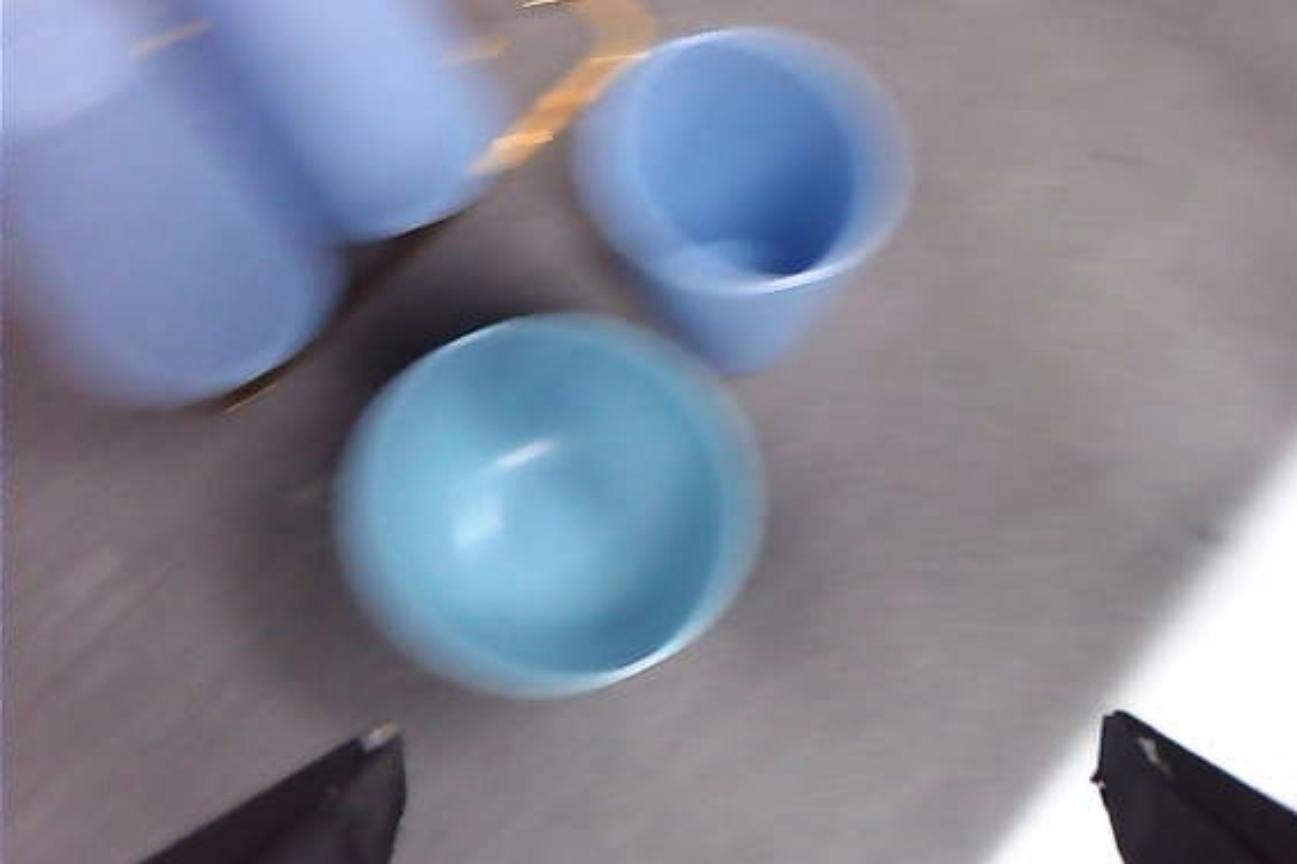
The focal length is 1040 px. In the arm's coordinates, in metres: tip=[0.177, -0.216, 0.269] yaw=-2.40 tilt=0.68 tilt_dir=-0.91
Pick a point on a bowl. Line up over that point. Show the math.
Bowl: pixel (549, 491)
Going straight down, the gripper lands at: (716, 814)
Gap right in the image ≈ -0.060 m
Gap up in the image ≈ 0.111 m
Image right, in the arm's axes = (cos(yaw), sin(yaw)) = (cos(-2.40), sin(-2.40)) = (-0.737, -0.675)
Image up, in the arm's axes = (-sin(yaw), cos(yaw)) = (0.675, -0.737)
Move = gap right × image right + gap up × image up = -0.060 × (-0.737, -0.675) + 0.111 × (0.675, -0.737) = (0.119, -0.041) m
Goal = tip + move = (0.177, -0.216) + (0.119, -0.041) = (0.296, -0.257) m
Distance to move = √(0.119² + (-0.041)²) = 0.126 m
Lined up before moving (within 0.02 m)? 0.126 ≥ 0.02, so no
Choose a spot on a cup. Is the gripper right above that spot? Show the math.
Cup: pixel (745, 157)
Going straight down, the gripper lands at: (716, 814)
Gap right in the image ≈ 0.009 m
Gap up in the image ≈ 0.223 m
Image right, in the arm's axes = (cos(yaw), sin(yaw)) = (cos(-2.40), sin(-2.40)) = (-0.737, -0.675)
Image up, in the arm's axes = (-sin(yaw), cos(yaw)) = (0.675, -0.737)
Move = gap right × image right + gap up × image up = 0.009 × (-0.737, -0.675) + 0.223 × (0.675, -0.737) = (0.144, -0.170) m
Goal = tip + move = (0.177, -0.216) + (0.144, -0.170) = (0.321, -0.386) m
Distance to move = √(0.144² + (-0.170)²) = 0.223 m
Lined up (within 0.02 m)? 0.223 ≥ 0.02, so no
